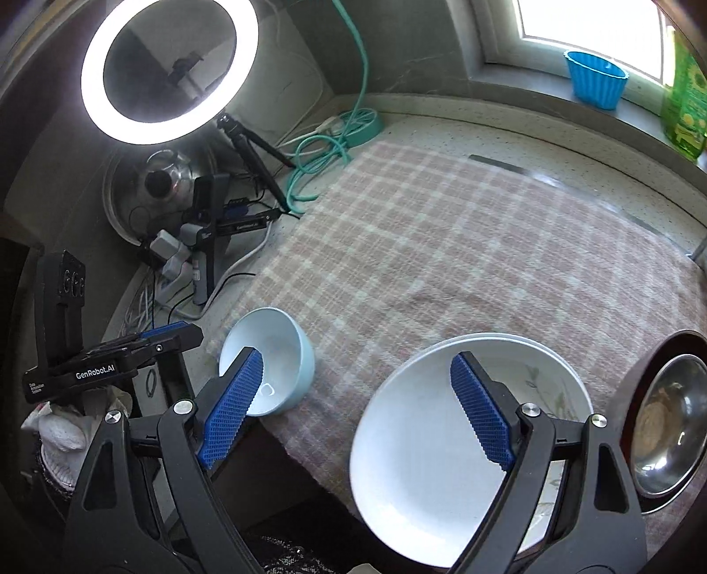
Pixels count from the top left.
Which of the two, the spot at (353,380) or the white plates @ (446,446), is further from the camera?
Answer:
The spot at (353,380).
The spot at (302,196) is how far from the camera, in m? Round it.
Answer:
About 0.47 meters.
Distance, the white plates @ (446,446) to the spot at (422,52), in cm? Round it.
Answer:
About 56 centimeters.
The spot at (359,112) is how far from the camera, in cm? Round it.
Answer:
About 51 centimeters.
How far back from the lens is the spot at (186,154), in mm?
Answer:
About 542 millimeters.
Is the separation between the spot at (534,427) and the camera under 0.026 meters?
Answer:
No.
